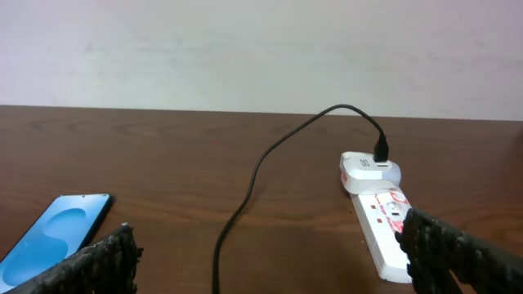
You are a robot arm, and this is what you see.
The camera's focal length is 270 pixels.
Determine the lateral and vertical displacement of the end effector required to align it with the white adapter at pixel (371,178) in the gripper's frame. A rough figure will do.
right: 0.14 m and down: 0.10 m

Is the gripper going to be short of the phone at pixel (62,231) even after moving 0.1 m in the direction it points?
yes

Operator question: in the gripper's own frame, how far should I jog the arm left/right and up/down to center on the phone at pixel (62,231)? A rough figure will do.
left: 0.23 m and down: 0.15 m

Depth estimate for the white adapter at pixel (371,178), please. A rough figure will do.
0.32 m

